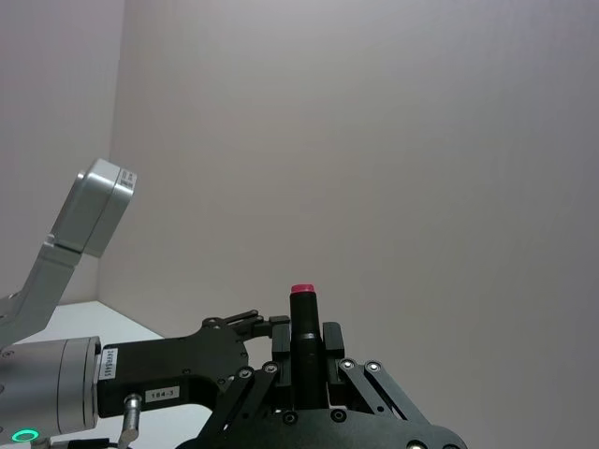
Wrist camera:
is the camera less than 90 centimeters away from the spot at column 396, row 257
yes
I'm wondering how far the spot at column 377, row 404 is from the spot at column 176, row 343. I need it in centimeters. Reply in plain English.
Just about 19.9 centimeters.
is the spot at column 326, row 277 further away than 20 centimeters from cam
yes
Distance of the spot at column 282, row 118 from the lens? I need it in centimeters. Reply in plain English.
About 54.1 centimeters.
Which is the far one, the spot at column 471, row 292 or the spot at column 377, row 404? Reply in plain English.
The more distant is the spot at column 471, row 292.
